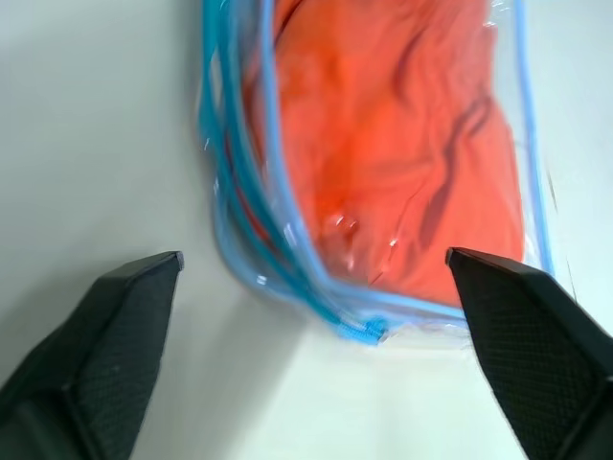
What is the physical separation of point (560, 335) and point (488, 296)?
0.021 m

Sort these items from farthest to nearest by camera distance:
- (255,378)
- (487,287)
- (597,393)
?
(255,378)
(487,287)
(597,393)

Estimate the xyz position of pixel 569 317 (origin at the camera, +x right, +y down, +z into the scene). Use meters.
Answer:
(0.046, 0.015, 0.063)

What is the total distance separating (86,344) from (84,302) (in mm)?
12

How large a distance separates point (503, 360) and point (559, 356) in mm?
16

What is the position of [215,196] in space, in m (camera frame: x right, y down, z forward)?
(-0.028, -0.011, 0.126)

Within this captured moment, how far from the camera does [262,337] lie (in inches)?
5.21

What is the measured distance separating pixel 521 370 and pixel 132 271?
80 mm

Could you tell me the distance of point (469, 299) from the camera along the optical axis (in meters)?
0.092

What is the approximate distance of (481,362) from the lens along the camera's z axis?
3.35 inches

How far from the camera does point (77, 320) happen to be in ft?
0.209

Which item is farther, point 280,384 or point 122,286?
point 280,384

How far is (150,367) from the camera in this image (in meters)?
0.081

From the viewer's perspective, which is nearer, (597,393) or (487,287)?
(597,393)

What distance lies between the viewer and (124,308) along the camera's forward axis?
0.223 feet

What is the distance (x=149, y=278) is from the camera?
81 mm

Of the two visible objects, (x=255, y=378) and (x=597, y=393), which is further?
(x=255, y=378)

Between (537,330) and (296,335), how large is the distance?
0.087m

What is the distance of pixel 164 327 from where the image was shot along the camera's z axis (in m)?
0.090

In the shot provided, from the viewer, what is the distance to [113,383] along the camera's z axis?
64mm

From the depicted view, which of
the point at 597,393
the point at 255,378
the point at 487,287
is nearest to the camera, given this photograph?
the point at 597,393

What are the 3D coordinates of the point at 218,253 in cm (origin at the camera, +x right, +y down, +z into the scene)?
(-2.7, 0.8, 12.6)

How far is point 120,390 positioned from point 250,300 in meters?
0.066
